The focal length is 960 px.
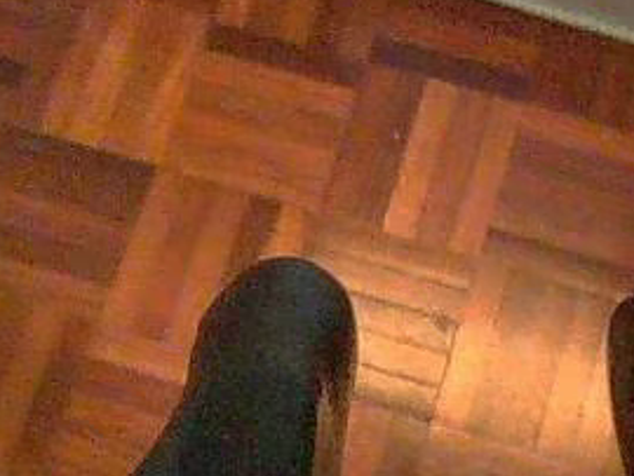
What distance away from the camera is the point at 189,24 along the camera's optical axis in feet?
2.329

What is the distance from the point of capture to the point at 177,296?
0.660 metres

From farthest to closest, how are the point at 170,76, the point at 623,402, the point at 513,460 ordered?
the point at 170,76 → the point at 513,460 → the point at 623,402

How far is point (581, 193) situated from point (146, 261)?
30.4cm

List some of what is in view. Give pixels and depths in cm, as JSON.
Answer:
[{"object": "parquet floor", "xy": [78, 177], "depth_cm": 68.7}]

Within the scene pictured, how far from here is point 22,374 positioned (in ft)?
2.149

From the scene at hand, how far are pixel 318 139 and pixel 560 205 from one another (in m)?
0.176

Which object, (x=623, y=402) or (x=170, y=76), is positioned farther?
(x=170, y=76)

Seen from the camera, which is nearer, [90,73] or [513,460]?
[513,460]

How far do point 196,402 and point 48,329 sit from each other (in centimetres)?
61.1

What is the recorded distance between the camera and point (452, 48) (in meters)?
0.688

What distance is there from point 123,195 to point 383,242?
0.603 feet

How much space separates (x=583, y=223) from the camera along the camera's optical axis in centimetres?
65.1

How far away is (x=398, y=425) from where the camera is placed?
63.0 centimetres

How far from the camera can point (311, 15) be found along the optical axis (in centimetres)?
70.3

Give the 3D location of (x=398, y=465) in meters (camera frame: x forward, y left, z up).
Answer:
(0.624, -0.053, -0.150)

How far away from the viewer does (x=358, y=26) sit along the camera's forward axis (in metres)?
0.698

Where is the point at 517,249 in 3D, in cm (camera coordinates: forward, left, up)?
(65.2, -13.8, -0.8)
